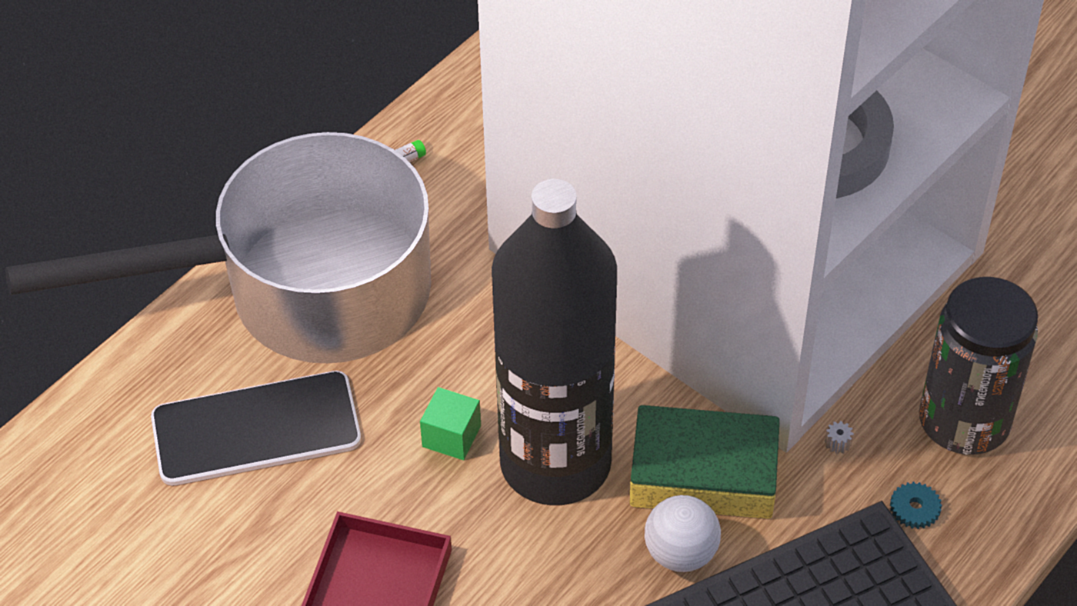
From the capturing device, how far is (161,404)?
1689mm

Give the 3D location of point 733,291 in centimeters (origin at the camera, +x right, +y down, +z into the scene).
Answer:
(14.5, -0.9, 157.5)

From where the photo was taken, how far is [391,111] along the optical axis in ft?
6.23

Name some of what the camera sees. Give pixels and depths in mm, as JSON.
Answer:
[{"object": "ball", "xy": [682, 533], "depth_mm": 1557}, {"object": "sponge", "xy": [705, 459], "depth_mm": 1615}]

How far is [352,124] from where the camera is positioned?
2887 mm

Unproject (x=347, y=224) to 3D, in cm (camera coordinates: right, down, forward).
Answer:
(-16.3, -6.7, 181.0)

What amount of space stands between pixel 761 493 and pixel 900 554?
0.368 feet

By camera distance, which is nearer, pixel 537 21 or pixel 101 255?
pixel 537 21

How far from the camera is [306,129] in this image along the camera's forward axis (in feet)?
9.45

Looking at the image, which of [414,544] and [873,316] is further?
[873,316]

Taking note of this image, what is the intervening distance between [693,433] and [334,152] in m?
0.39

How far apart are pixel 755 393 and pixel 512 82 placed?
0.997 ft

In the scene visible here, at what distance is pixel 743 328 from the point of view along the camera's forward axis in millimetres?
1597

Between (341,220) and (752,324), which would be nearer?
(752,324)

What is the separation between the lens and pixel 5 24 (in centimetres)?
301.5

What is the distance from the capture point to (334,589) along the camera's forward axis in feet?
5.21

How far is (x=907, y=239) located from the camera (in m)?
1.78

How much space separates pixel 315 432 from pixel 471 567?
0.17 m
